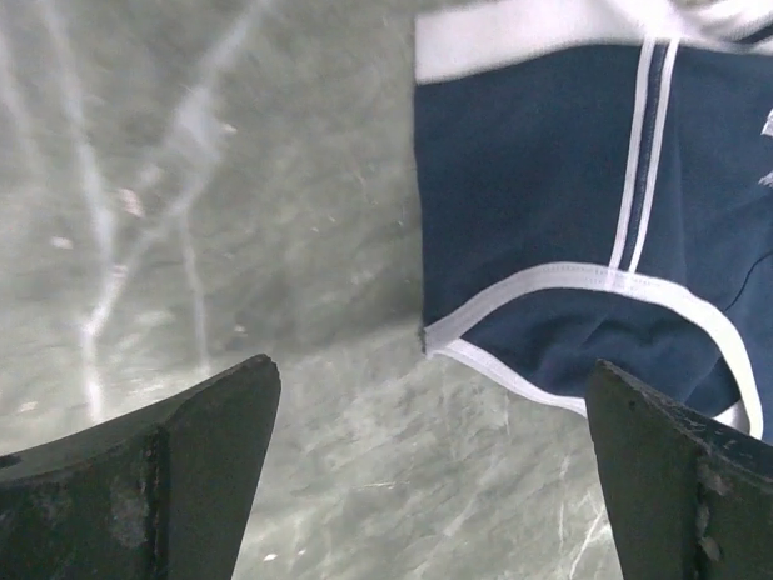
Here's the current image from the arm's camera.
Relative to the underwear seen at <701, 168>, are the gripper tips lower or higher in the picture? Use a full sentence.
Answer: In the picture, the gripper tips appear lower than the underwear seen at <701, 168>.
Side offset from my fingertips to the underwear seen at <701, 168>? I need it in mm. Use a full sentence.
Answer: Lining my fingers up with the underwear seen at <701, 168> takes a sideways move of 87 mm right.
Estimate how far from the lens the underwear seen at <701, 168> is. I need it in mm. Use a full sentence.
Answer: The estimated depth of the underwear seen at <701, 168> from the camera is 175 mm.
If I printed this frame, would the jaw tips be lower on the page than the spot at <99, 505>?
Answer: No.
